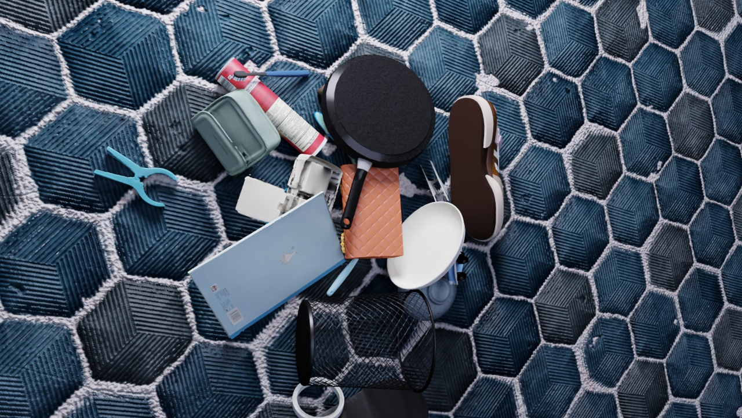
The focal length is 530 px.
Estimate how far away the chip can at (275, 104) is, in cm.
94.7
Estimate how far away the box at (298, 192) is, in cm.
92.2
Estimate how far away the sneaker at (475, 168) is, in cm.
109.9
